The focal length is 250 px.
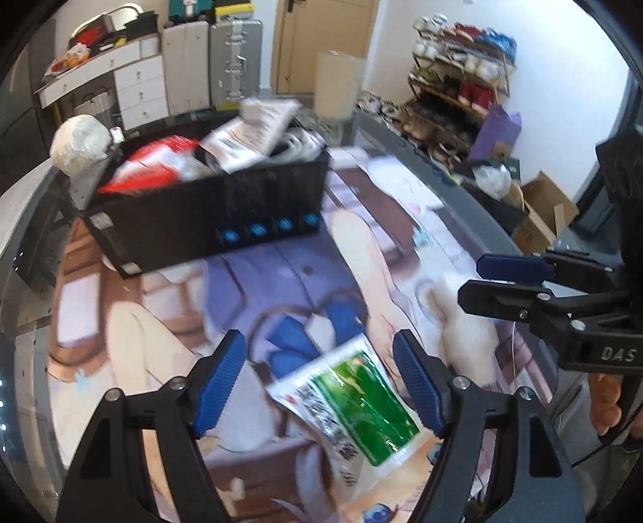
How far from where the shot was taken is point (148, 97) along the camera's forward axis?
1.02m

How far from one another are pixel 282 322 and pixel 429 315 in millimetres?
111

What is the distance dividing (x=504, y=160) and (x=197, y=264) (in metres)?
1.51

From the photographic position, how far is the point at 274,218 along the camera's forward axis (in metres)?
0.18

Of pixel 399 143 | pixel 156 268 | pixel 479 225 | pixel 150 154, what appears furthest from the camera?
pixel 399 143

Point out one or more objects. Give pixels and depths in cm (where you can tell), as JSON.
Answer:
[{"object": "printed mat", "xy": [249, 290], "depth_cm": 17.0}, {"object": "red-and-white packet", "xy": [157, 161], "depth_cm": 12.3}, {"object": "white printed pouch", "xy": [249, 133], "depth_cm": 15.2}, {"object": "coiled white cable", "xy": [297, 143]}]

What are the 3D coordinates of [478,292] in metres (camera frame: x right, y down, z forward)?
(0.083, 0.013, 0.109)

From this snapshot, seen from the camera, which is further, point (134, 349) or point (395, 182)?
point (395, 182)

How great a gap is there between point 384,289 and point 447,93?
157.8 cm

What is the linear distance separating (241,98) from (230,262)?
1682 mm

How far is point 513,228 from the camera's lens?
49.9cm

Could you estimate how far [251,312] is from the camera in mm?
160

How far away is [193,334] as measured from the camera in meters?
0.14

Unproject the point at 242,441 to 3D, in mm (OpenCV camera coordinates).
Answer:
(-44, 99, 110)

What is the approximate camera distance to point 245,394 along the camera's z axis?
128 millimetres

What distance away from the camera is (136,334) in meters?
0.14

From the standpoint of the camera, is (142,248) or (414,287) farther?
(414,287)

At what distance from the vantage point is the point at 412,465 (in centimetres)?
10.8
